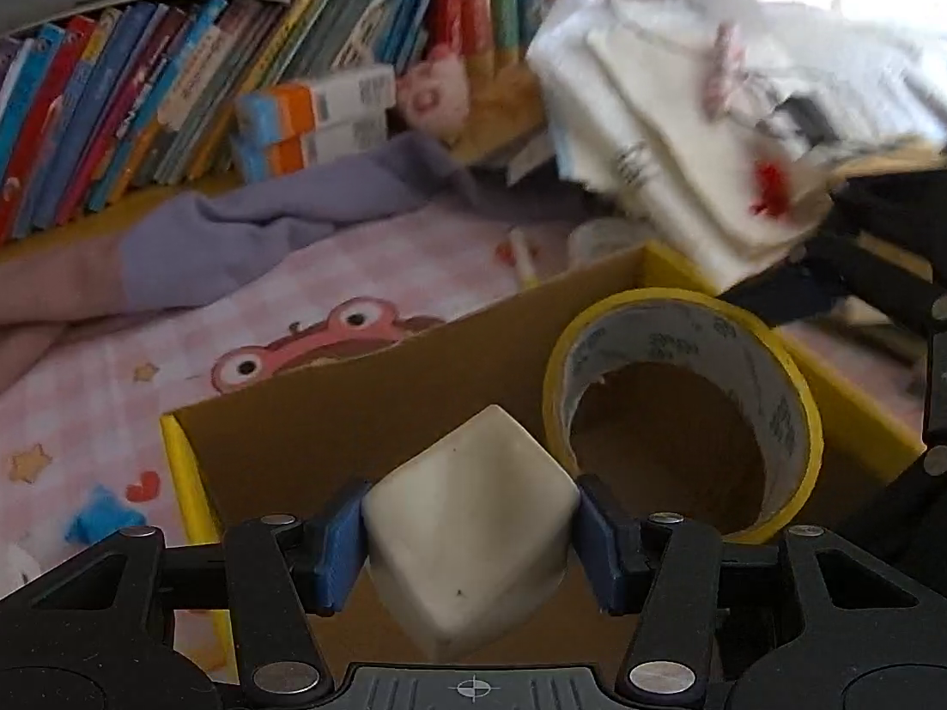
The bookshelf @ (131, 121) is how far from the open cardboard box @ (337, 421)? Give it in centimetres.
About 42.5 cm
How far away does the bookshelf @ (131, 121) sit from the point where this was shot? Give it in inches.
About 19.9 in
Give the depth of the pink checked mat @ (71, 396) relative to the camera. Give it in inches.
About 15.4 in
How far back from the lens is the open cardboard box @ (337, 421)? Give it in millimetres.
About 260 mm
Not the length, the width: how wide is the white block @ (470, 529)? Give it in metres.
About 0.048 m
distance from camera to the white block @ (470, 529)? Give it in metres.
About 0.127 m
